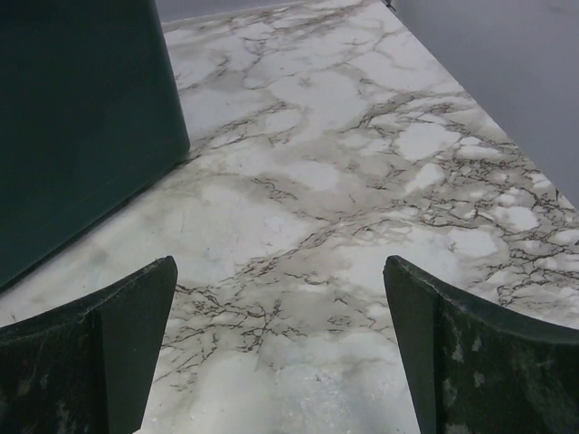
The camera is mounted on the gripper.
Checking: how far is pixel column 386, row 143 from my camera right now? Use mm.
Approximately 302mm.
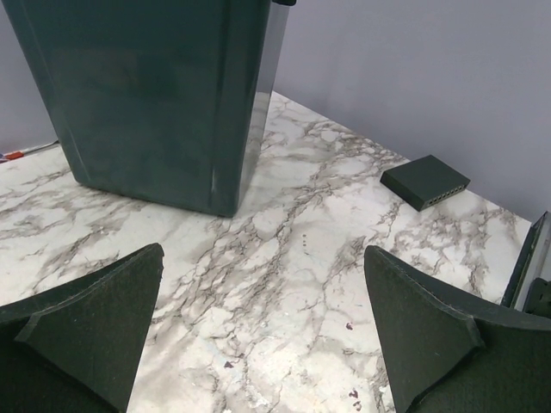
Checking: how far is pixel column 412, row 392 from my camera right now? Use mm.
Approximately 97mm.
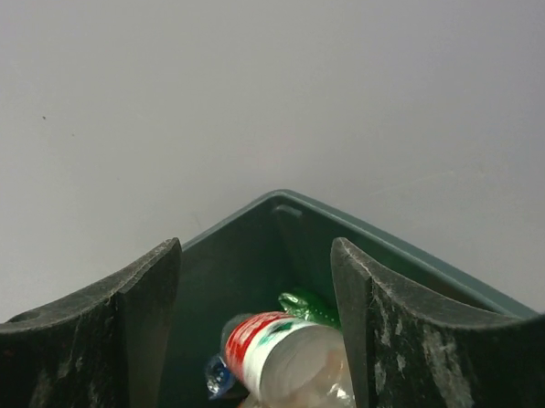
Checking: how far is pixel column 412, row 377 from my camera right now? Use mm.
Approximately 67mm.
